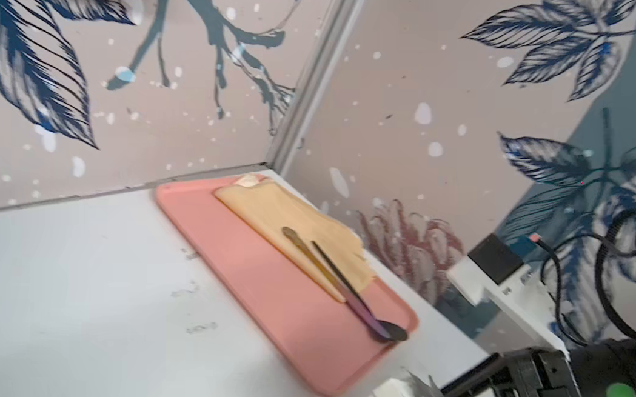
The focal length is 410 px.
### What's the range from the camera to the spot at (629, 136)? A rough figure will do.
63 centimetres

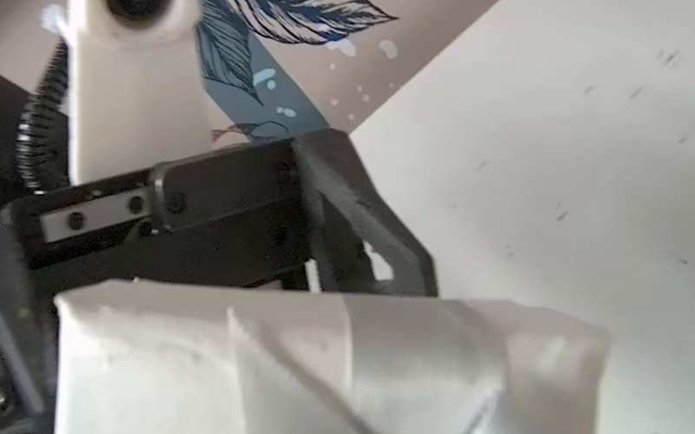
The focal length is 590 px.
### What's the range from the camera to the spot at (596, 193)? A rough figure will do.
45 centimetres

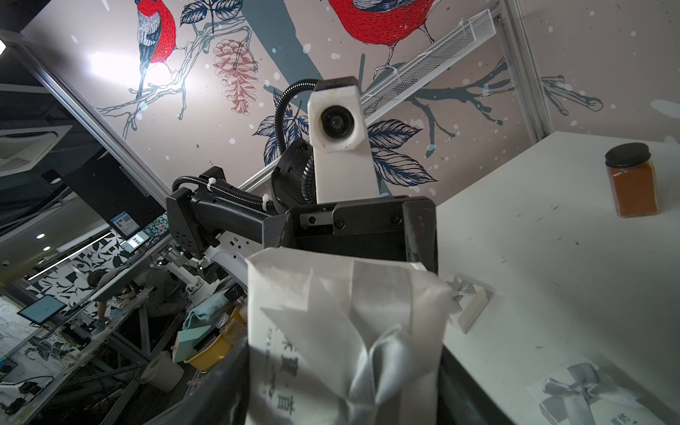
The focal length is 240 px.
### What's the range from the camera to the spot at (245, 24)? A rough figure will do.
60 centimetres

